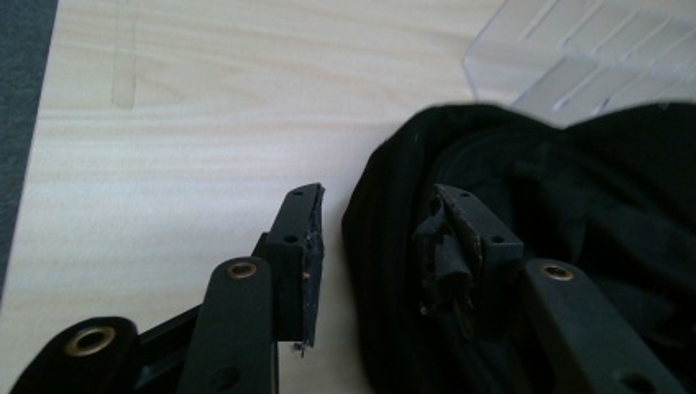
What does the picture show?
An open black gripper over a light wood-grain surface, with black fabric and a clear plastic item on the right.

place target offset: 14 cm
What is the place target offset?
14 cm

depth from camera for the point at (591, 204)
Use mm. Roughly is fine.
185 millimetres

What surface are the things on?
They are on a light, wood-grain surface.

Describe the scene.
A dark two-fingered gripper is open above a pale wood-grain surface. Black fabric fills much of the right side, partly behind the right finger. A clear plastic item with ridges or slots lies at the top right.

